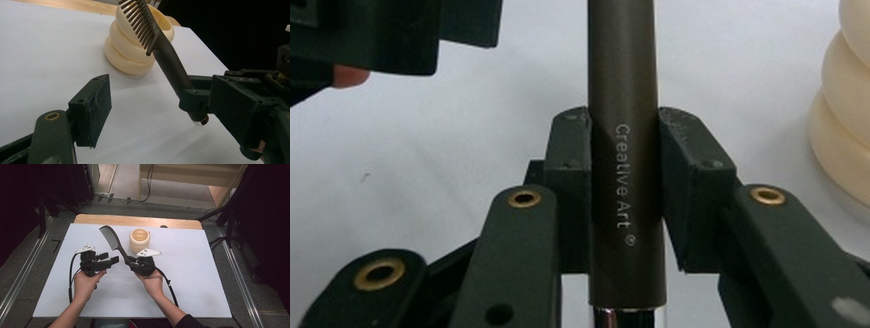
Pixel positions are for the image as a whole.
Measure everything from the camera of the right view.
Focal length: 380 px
Which is closer to where the photo was taken from, point column 664, row 286 or point column 790, row 74?
Options: point column 664, row 286 | point column 790, row 74
Answer: point column 664, row 286
Let me know whether point column 651, row 239 is farther from the camera than 3.6 centimetres.
Options: Yes | No
Answer: Yes
Need the closer of point column 452, row 223 and point column 686, row 23 to the camera.
Options: point column 452, row 223 | point column 686, row 23
Answer: point column 452, row 223
